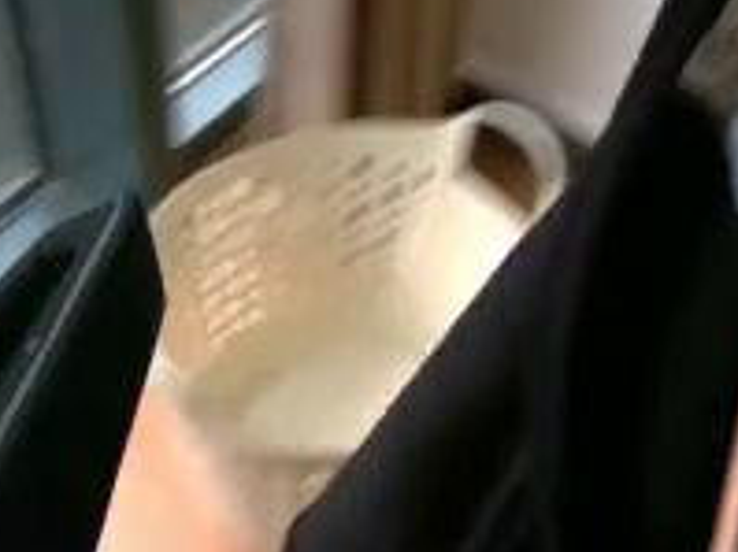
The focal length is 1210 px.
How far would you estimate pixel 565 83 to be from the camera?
1.75m

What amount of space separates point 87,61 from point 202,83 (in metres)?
0.27

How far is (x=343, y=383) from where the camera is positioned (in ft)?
4.71

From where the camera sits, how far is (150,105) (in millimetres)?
1431

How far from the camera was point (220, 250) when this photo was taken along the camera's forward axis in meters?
1.33

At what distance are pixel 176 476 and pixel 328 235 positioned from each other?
12.89 inches

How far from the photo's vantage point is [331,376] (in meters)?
1.44

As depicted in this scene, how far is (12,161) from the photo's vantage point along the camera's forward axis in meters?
1.51

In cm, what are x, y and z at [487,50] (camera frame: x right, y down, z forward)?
(18.4, -34.3, 181.9)

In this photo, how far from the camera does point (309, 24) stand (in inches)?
54.19

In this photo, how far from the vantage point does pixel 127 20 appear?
1.33m

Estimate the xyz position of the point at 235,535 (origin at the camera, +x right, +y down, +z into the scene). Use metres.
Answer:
(-0.140, 0.282, 1.327)

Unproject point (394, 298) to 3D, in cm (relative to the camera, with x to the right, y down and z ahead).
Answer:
(3.5, 2.7, 144.0)

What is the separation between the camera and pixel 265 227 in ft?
4.42
